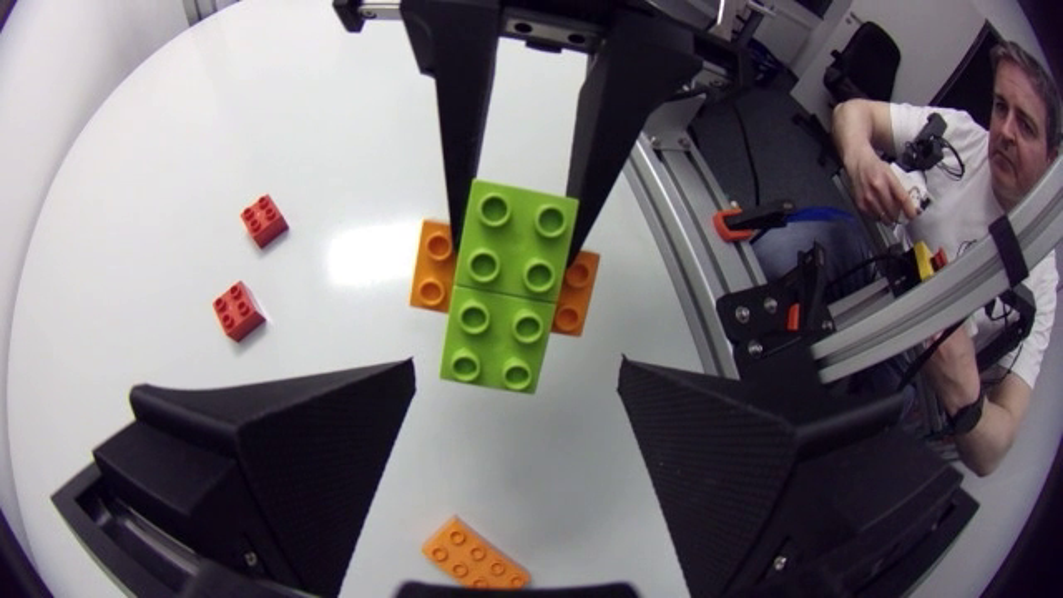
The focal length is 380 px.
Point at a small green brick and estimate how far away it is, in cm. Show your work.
Pixel: (519, 218)
Edges: (462, 231), (566, 252)
Apparent span = √((566 - 462)² + (252 - 231)²) = 106 px
Physical span ≈ 3.0 cm
Depth = focal length × physical span / apparent span = 380 × 3.0 / 106 = 10.8 cm
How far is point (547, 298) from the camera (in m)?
0.110
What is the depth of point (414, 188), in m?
0.311
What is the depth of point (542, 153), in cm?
35.5
